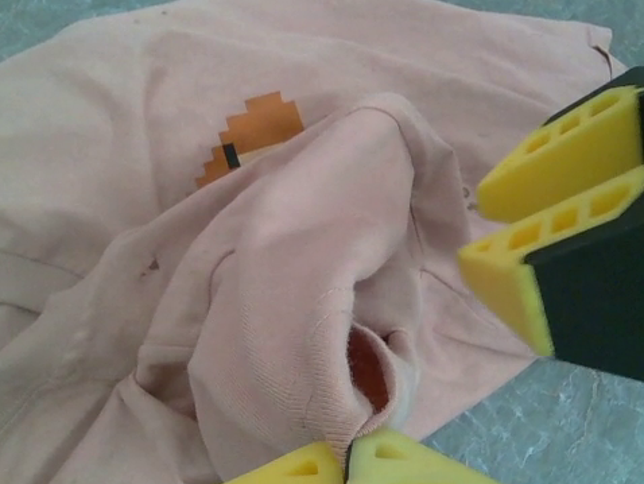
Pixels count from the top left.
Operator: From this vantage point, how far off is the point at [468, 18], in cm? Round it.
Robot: Close to 41 cm.
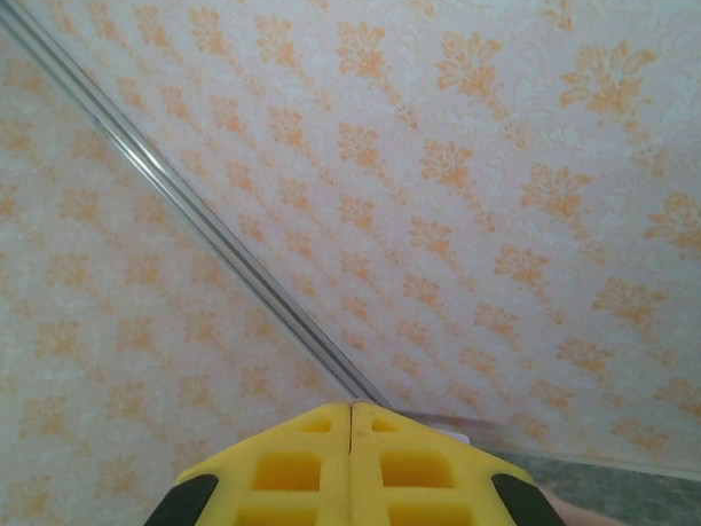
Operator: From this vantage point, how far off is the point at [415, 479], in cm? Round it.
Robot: Close to 7 cm.
